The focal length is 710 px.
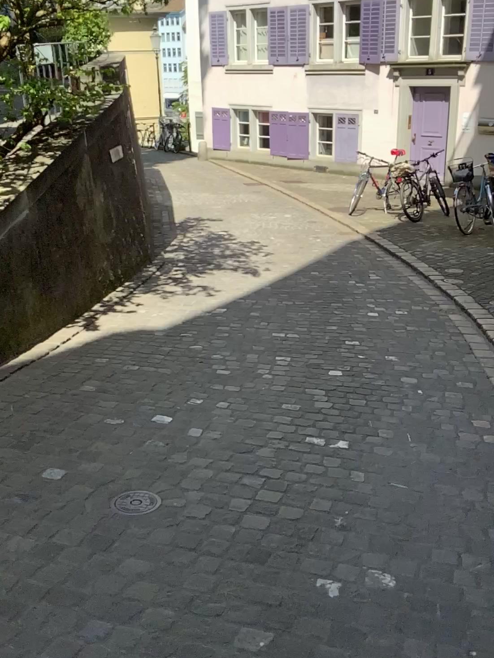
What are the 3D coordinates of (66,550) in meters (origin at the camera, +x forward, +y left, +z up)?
(2.42, 0.60, -0.74)

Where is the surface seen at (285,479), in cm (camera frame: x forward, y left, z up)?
(300, -16, -63)

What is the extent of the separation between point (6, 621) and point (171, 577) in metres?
0.50

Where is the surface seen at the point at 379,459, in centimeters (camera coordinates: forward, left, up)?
(323, -60, -59)

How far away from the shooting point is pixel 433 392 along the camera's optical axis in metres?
4.13

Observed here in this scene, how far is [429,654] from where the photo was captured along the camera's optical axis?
199 centimetres

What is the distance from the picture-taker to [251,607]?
2.17 m

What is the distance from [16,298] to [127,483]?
6.70 feet

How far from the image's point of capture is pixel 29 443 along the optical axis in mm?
3236

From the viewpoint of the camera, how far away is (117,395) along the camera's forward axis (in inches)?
152

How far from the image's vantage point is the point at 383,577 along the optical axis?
234 cm

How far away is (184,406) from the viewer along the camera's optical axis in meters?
3.78

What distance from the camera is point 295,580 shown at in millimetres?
2306

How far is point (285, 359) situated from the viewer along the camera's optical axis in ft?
15.2

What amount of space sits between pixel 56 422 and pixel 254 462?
3.33ft
